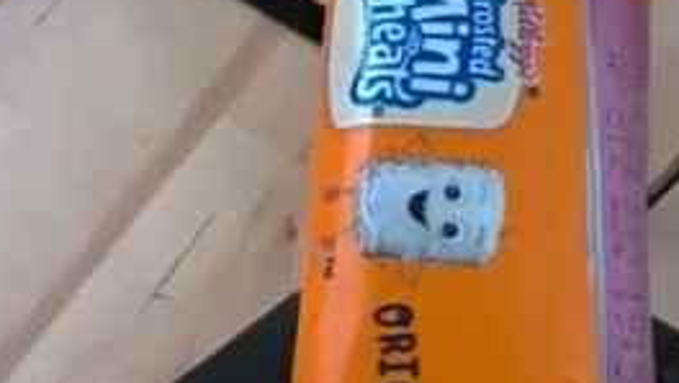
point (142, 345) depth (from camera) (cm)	20.3
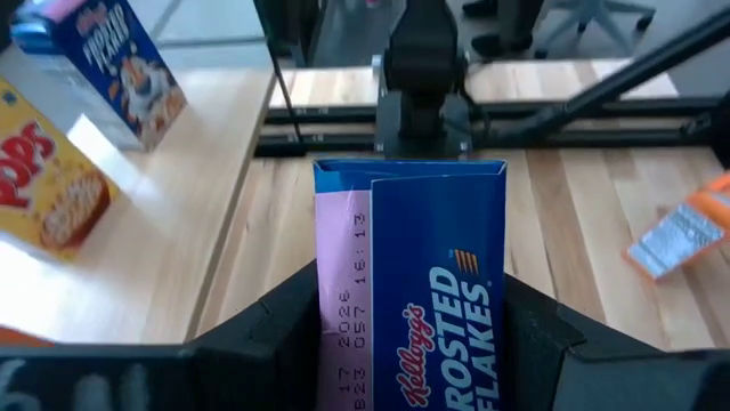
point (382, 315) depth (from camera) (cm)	7.1
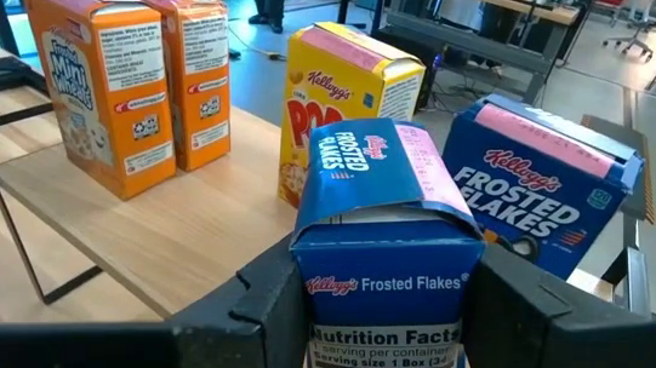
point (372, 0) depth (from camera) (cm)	395.8
